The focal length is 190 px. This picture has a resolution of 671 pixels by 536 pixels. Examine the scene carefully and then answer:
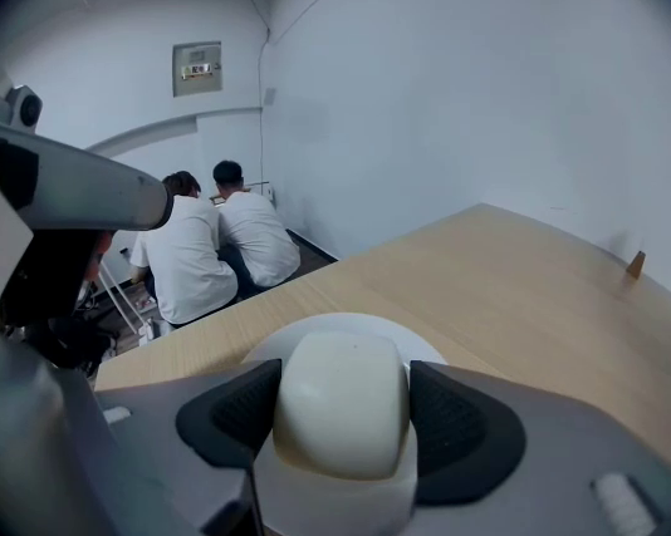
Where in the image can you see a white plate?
(323, 512)

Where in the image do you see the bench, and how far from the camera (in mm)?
(524, 293), 184 mm

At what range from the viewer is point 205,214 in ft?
2.545

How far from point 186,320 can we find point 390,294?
2.738 ft

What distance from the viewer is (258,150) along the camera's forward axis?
159.9 cm

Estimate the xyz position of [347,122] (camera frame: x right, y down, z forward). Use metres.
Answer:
(0.054, -0.785, 0.885)

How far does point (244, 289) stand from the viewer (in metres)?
0.999

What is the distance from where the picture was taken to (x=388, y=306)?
0.196 m

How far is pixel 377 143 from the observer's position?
0.806 metres

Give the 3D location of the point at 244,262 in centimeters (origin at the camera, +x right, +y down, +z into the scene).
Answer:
(-48.9, -2.8, 97.8)

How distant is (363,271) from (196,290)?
2.370 feet

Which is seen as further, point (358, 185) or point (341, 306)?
point (358, 185)

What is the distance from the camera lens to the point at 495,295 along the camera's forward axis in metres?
0.190

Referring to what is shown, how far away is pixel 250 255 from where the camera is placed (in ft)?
3.148

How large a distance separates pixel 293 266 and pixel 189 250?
1.791 ft

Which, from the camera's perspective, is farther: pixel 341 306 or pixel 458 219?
pixel 458 219

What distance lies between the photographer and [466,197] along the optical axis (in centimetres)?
59.3

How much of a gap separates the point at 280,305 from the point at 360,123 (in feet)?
3.301

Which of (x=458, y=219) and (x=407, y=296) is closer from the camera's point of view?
(x=407, y=296)
